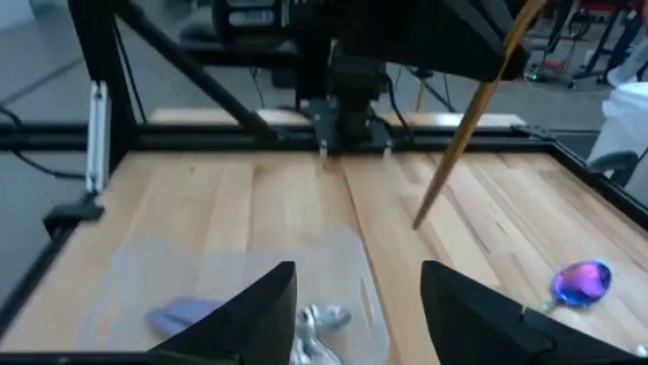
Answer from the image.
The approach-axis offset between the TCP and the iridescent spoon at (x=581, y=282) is 0.230m.
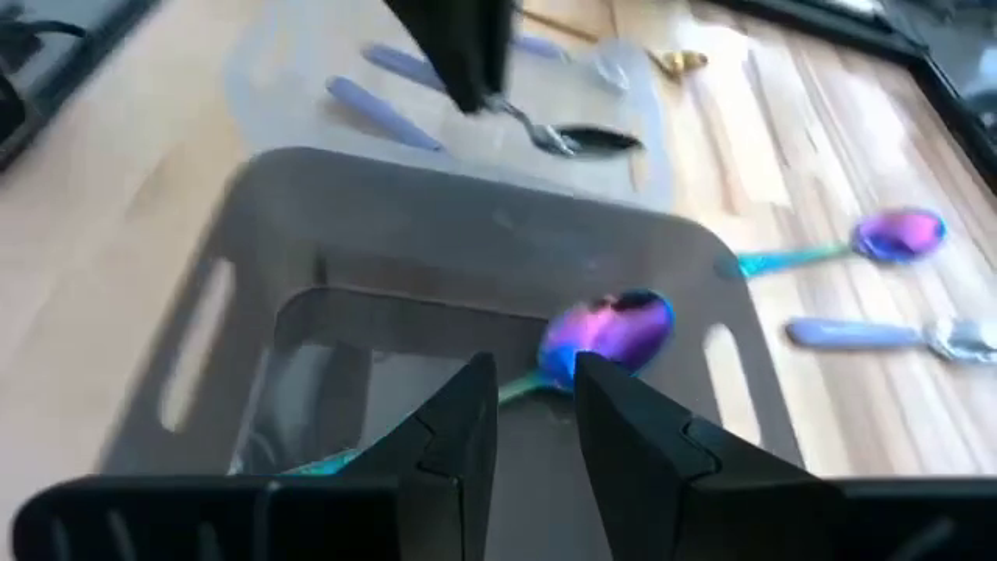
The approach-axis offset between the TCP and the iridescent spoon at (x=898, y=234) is 0.257m.
